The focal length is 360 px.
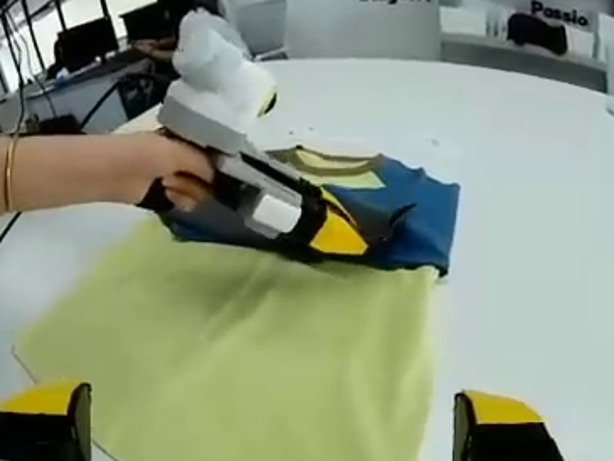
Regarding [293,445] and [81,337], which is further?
[81,337]

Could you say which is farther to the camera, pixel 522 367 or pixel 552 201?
pixel 552 201

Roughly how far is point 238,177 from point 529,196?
34.7 centimetres

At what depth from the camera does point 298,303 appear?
0.932 ft

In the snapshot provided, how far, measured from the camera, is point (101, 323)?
27.9 cm

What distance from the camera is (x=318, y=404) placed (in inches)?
8.44

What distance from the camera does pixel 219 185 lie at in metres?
0.248

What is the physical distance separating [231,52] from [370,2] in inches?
100.73

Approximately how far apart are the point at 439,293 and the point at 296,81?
0.707m

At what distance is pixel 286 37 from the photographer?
78.02 inches

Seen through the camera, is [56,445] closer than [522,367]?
Yes

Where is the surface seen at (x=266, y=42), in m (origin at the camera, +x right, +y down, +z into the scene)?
(-0.229, -1.202, 2.037)

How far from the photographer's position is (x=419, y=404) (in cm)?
20.6

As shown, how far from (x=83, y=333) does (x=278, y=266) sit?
196mm

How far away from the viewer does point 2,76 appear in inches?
163.04

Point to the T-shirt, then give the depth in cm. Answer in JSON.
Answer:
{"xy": [259, 365], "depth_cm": 24.2}

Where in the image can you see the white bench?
[613, 248]

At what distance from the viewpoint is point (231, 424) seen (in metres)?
0.206

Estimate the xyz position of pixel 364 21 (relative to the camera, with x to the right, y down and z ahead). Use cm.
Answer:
(46.4, -153.5, 227.6)
